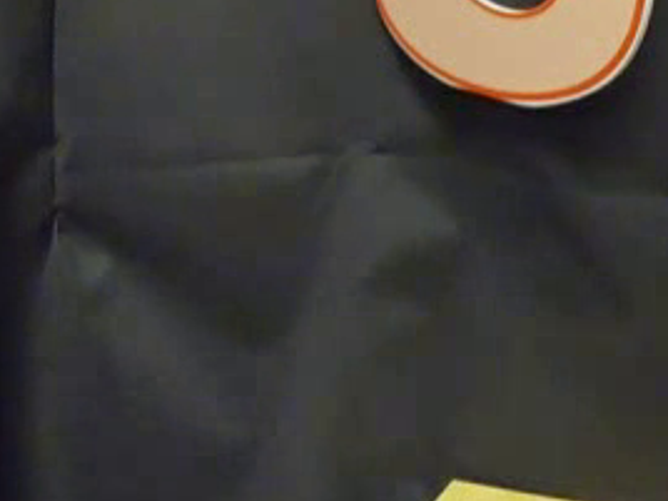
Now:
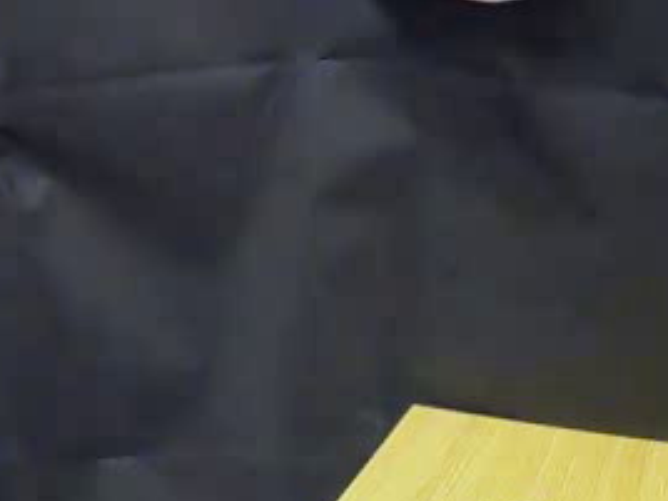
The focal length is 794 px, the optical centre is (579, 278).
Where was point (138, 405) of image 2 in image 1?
[190, 469]
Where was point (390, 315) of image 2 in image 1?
[432, 396]
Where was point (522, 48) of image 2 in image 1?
[559, 148]
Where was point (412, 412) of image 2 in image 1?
[452, 487]
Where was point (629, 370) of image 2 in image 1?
[659, 449]
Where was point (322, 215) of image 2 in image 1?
[371, 299]
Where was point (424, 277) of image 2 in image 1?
[467, 360]
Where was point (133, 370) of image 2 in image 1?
[186, 437]
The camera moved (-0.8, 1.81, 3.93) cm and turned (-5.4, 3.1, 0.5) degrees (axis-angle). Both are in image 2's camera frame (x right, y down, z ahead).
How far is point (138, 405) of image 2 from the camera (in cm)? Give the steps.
Match in image 1: (190, 469)
Lens distortion: too large to triangulate
Estimated depth ≈ 68.0 cm
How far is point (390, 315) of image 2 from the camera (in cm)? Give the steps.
Match in image 1: (432, 396)
Lens distortion: too large to triangulate
Estimated depth ≈ 68.6 cm
